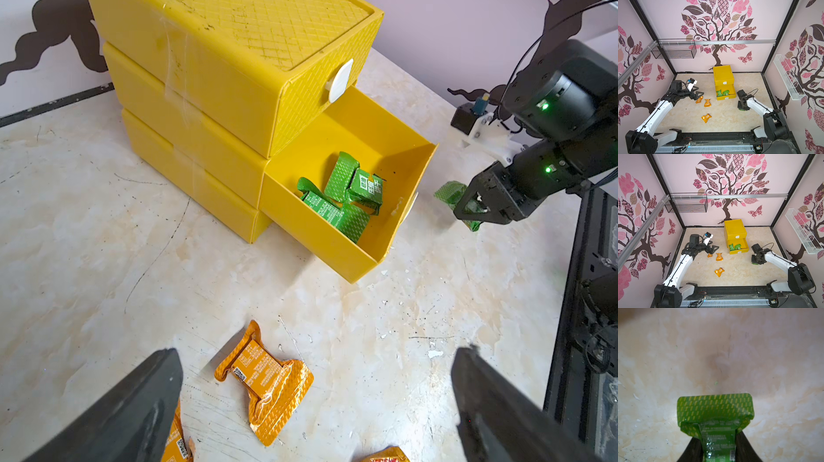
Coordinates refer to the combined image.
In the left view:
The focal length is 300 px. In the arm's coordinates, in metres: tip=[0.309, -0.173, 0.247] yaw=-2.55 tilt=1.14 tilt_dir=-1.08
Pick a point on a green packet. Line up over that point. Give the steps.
Green packet: pixel (451, 194)
Going straight down, the gripper lands at: (254, 414)
Gap right in the picture: about 0.270 m
Gap up in the picture: about 0.267 m
Picture right, in the arm's axes = (cos(yaw), sin(yaw)) = (cos(-2.55), sin(-2.55)) = (-0.830, -0.558)
Picture up, in the arm's axes = (-sin(yaw), cos(yaw)) = (0.558, -0.830)
Move = gap right * picture right + gap up * picture up = 0.270 * (-0.830, -0.558) + 0.267 * (0.558, -0.830) = (-0.075, -0.372) m
New position = tip + move = (0.309, -0.173) + (-0.075, -0.372) = (0.234, -0.545) m
Length of the move = sqrt((-0.075)^2 + (-0.372)^2) = 0.379 m
Lined up already (within 0.02 m)? 0.379 >= 0.02, so no
